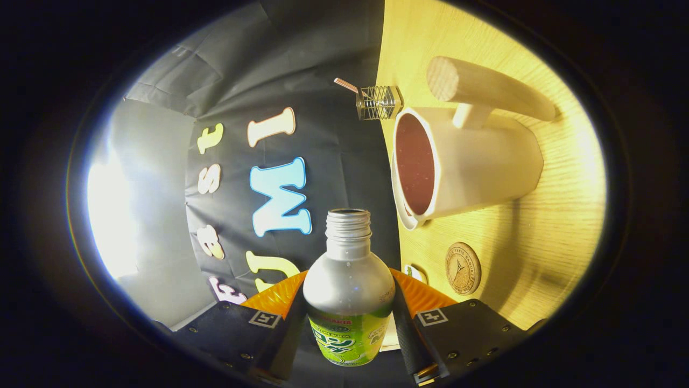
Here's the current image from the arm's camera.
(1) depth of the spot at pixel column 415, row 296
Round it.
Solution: Approx. 9 cm
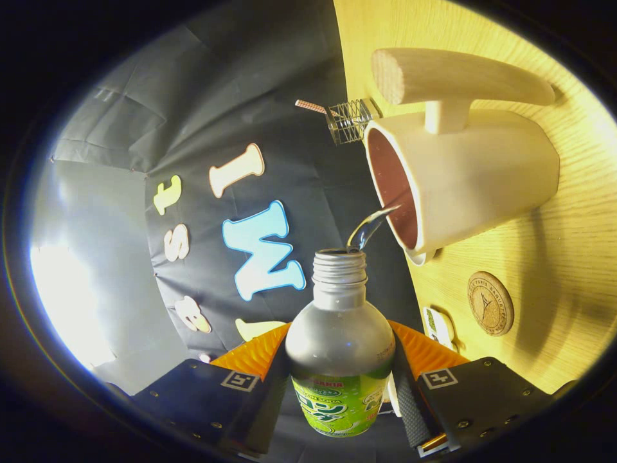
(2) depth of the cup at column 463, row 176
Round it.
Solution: Approx. 7 cm
